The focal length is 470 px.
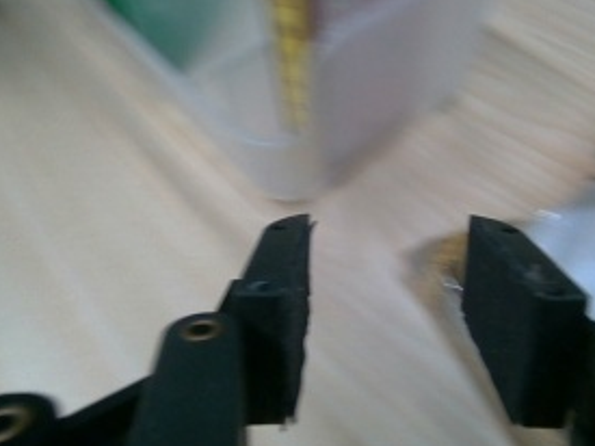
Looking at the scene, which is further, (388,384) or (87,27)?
(87,27)

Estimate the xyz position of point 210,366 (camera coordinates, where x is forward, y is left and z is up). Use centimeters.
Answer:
(6.2, 1.1, -1.9)

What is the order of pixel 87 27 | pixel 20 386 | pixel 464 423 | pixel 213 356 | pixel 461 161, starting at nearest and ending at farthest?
pixel 213 356, pixel 464 423, pixel 20 386, pixel 461 161, pixel 87 27

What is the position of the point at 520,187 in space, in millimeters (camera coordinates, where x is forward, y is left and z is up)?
(213, -106, 17)

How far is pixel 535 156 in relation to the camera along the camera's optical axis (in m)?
0.22

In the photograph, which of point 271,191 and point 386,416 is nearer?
point 386,416

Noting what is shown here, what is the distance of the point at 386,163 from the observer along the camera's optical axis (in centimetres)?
22.7

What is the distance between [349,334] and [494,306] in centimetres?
10.5

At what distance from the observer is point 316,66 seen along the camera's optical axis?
14.4cm

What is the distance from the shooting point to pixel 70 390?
0.595 feet

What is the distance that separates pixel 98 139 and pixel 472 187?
18.8 centimetres

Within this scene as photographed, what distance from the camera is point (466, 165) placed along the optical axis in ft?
0.73

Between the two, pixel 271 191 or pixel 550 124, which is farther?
pixel 550 124

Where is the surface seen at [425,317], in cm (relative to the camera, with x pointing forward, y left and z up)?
(18.4, -5.1, -3.7)

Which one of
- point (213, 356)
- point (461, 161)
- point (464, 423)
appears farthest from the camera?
point (461, 161)

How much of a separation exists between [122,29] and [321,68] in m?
0.12

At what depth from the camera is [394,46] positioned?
0.17 metres

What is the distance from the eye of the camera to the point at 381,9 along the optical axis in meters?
0.15

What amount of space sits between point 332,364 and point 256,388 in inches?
4.18

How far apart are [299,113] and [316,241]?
5.5 centimetres

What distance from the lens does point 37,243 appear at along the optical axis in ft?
0.71

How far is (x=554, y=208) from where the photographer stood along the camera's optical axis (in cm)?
20.5

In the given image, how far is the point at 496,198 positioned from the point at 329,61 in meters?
0.11
